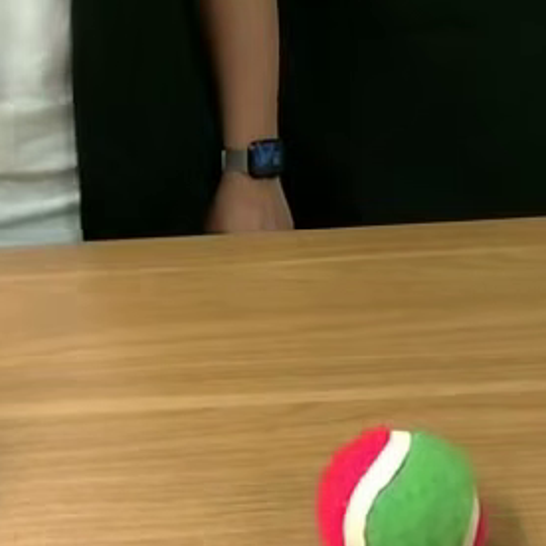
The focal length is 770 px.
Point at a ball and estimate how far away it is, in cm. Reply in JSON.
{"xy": [400, 517], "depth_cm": 27.3}
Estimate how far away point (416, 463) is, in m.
0.29
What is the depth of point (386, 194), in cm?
84.6
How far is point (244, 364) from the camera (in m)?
0.47
